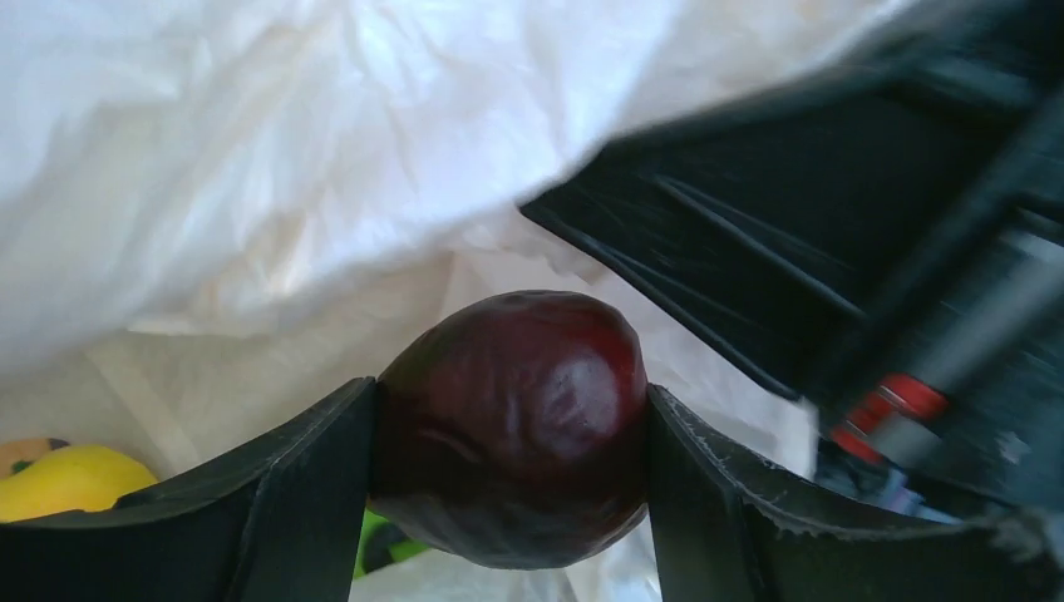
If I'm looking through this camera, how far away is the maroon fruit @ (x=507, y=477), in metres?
About 0.114 m
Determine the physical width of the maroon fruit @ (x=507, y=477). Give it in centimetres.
About 6.4 cm
